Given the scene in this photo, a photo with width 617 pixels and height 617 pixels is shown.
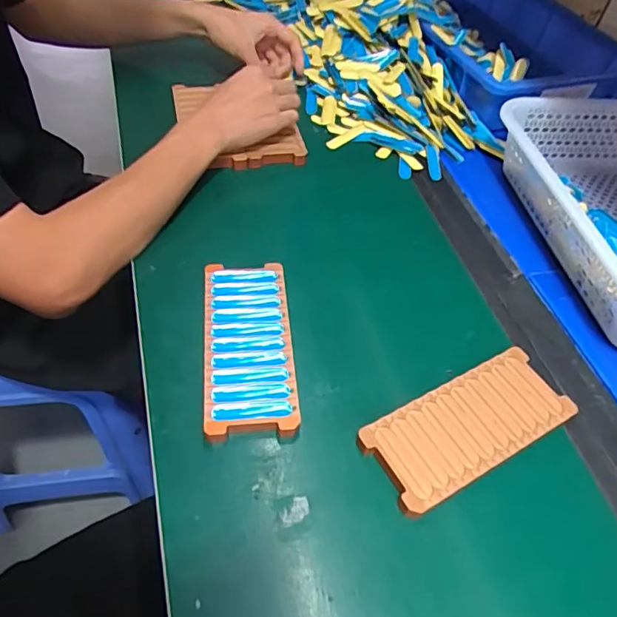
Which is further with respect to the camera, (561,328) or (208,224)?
(208,224)

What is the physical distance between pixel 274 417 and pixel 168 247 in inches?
8.68

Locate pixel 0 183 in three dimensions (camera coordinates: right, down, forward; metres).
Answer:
(-0.250, -0.101, 0.419)

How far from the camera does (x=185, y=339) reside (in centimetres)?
45.8

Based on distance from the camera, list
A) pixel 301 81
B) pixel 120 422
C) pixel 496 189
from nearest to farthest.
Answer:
pixel 496 189 < pixel 301 81 < pixel 120 422

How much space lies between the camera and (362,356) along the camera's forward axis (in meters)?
0.466

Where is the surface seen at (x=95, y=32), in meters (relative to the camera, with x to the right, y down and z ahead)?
(-0.280, -0.364, 0.681)

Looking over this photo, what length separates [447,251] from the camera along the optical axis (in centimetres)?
56.5

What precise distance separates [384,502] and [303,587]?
0.271 ft

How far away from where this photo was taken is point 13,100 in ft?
2.127

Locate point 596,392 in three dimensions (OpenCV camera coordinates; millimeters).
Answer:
(256, 75, 459)

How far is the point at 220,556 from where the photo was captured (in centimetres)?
34.9

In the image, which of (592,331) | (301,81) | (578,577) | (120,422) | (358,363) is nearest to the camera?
(578,577)

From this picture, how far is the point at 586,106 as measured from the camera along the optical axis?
0.643 meters

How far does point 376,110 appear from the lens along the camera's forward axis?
2.250 feet

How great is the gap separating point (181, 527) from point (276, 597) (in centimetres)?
7.9

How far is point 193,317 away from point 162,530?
7.28 inches

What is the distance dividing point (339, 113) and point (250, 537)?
0.552m

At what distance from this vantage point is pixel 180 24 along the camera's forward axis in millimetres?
665

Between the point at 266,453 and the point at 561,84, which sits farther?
the point at 561,84

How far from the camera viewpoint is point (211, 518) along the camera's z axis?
0.365 metres

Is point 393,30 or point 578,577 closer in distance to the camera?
point 578,577

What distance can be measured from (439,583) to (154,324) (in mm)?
311
